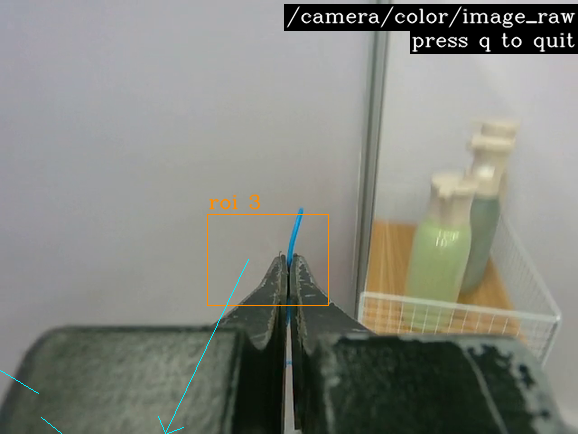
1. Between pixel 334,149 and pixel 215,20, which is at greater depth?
pixel 334,149
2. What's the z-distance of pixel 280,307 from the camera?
92 millimeters
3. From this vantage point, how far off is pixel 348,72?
599 millimeters
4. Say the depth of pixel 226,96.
387 millimeters
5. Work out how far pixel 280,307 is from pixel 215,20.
357 millimeters
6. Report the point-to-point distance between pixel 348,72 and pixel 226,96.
292 millimeters
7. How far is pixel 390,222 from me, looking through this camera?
665 millimeters
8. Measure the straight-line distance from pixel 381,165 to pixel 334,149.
165 millimeters
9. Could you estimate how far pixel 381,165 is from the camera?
748 millimeters
